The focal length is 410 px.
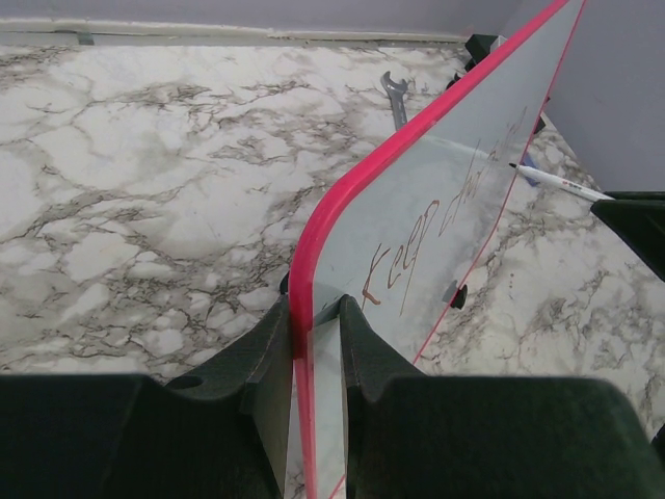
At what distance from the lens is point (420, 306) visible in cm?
30.5

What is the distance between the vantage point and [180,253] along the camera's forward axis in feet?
1.256

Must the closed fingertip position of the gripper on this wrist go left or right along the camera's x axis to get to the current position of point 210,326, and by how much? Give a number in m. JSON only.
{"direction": "left", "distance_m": 0.106}

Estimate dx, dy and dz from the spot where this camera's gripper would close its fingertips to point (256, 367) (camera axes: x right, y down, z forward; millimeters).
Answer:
(-10, 4, -66)

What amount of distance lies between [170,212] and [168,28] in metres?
0.270

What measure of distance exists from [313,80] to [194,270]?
339 millimetres

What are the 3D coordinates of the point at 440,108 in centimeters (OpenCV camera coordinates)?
(3.9, -5.5, 15.2)

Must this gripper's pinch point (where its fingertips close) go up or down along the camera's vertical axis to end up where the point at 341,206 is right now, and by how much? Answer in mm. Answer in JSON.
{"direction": "up", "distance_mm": 32}

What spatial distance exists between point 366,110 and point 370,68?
10.3 centimetres

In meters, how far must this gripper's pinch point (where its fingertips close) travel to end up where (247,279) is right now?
0.262

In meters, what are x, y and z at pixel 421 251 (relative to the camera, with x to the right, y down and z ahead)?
(0.048, -0.002, 0.228)

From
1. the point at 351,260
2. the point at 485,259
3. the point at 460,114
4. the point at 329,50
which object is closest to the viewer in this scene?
the point at 351,260

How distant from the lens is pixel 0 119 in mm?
371

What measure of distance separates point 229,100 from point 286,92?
0.277 ft

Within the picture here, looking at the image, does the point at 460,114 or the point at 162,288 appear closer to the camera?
the point at 460,114

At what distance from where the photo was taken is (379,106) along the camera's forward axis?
609 mm

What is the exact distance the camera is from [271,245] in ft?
1.399

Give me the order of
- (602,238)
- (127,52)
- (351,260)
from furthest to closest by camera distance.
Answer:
(602,238), (127,52), (351,260)

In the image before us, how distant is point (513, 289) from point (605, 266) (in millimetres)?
236

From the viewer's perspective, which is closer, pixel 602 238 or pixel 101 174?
pixel 101 174

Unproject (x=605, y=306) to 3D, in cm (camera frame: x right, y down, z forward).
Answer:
(41.5, 8.0, 62.2)

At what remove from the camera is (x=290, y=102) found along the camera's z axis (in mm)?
533

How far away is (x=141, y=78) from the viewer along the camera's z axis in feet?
1.493

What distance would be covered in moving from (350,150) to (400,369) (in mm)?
486

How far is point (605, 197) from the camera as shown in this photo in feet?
1.074

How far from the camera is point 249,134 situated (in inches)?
18.88

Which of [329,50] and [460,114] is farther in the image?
[329,50]
